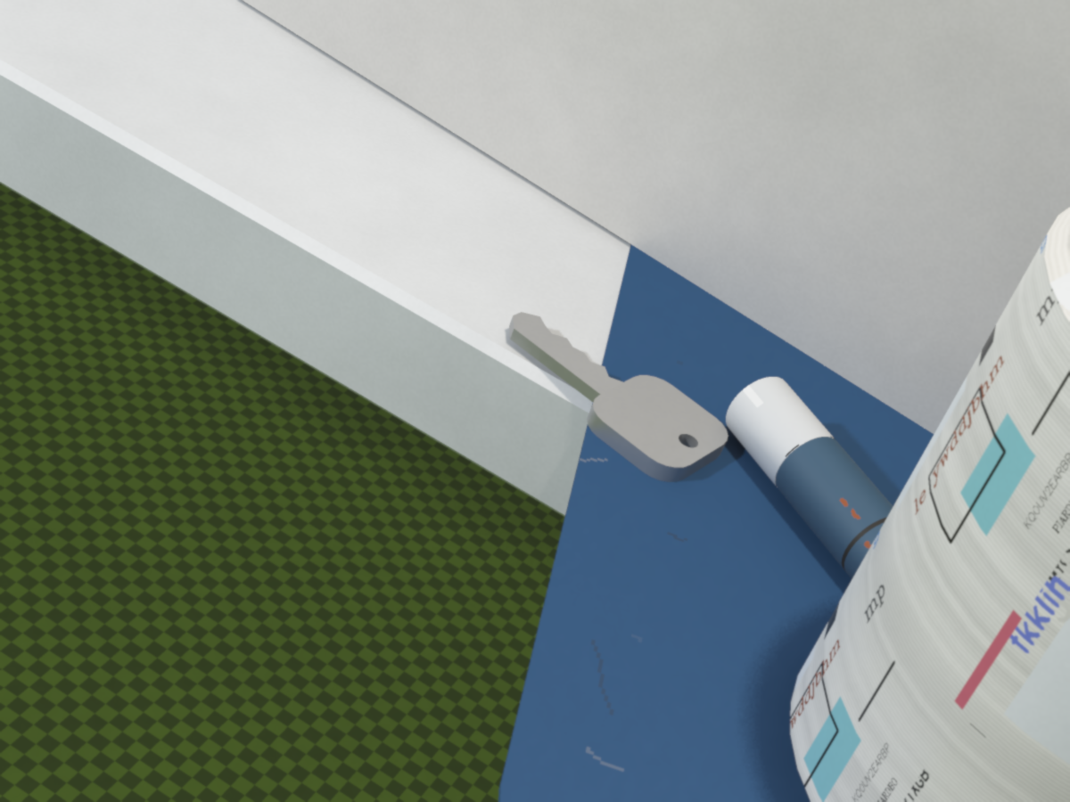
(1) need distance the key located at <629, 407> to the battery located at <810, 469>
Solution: roughly 0.037 meters
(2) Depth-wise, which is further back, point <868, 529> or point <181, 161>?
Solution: I think point <181, 161>.
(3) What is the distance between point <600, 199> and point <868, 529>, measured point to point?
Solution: The distance is about 0.113 meters.
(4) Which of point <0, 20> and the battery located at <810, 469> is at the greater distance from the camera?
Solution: Farther: point <0, 20>
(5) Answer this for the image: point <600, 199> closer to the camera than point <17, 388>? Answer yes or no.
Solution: yes
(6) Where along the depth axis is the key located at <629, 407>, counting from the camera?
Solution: I'd say 0.351 meters.
